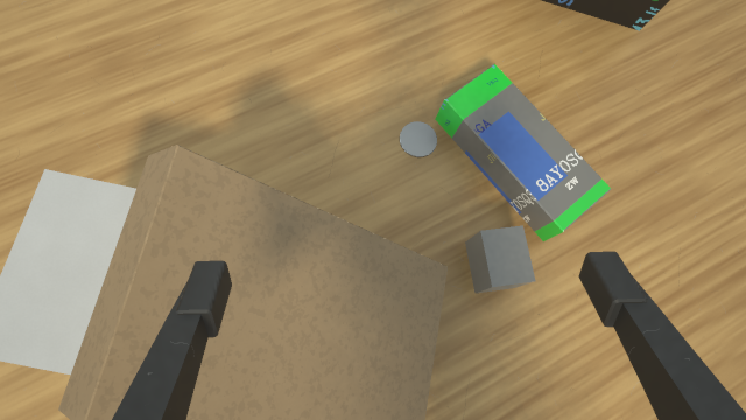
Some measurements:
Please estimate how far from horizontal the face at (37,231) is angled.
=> 0 degrees
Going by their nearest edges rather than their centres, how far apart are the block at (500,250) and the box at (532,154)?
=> 0.7 inches
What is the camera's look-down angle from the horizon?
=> 73 degrees
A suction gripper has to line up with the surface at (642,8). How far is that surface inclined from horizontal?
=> 90 degrees
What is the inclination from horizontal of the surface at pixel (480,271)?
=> 90 degrees
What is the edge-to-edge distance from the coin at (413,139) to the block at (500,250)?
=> 2.3 inches
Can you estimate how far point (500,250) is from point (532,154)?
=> 2.5 inches
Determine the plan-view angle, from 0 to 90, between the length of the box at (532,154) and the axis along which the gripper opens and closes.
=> 52 degrees
